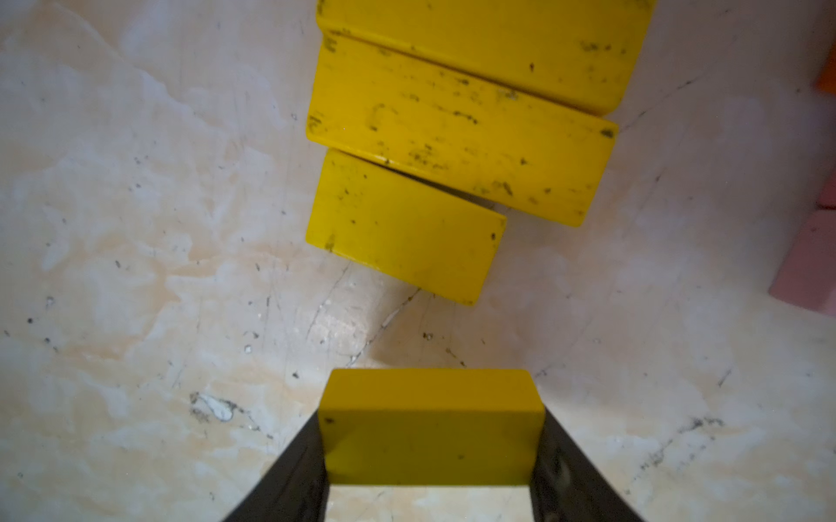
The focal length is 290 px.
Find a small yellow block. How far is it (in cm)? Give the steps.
Location: (393, 223)
Edges: (316, 194), (491, 262)
Size in pixels = sqrt((491 - 316)**2 + (262 - 194)**2) = 188 px
True size ~ 6.0 cm
Depth = focal length * true size / size in pixels = 290 * 6.0 / 188 = 9.3 cm
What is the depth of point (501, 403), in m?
0.081
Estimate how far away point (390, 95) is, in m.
0.088
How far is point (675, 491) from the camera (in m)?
0.121
